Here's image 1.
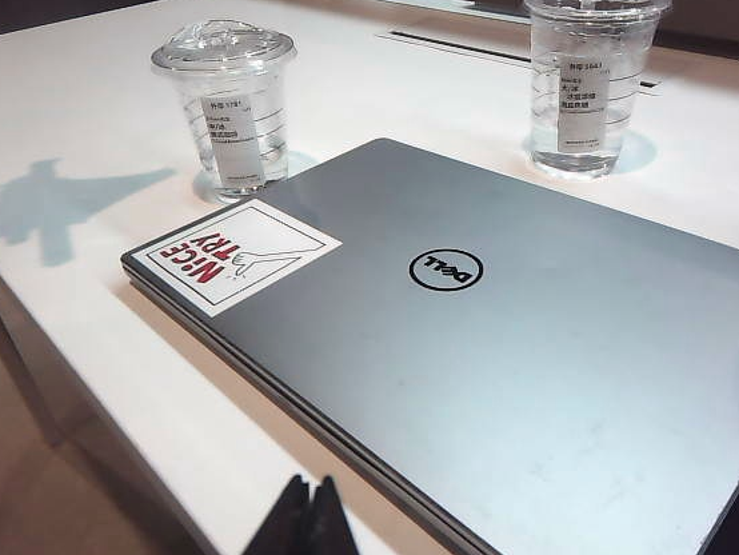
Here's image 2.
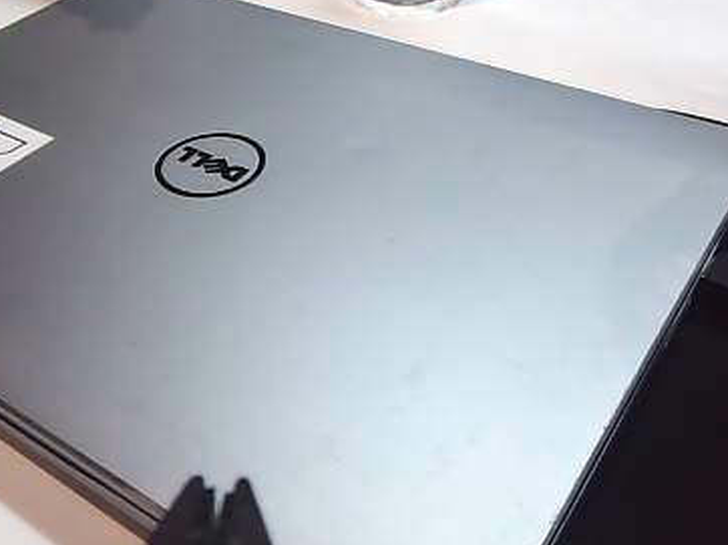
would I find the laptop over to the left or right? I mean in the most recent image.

Left

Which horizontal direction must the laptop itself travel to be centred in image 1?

Left

